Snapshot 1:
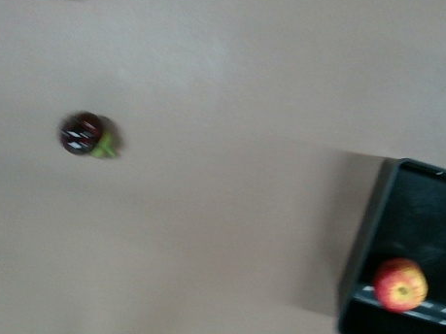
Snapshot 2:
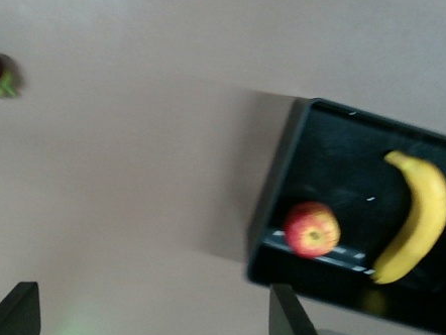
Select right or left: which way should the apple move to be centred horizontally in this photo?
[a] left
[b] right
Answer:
a
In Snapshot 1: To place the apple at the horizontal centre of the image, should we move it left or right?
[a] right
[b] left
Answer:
b
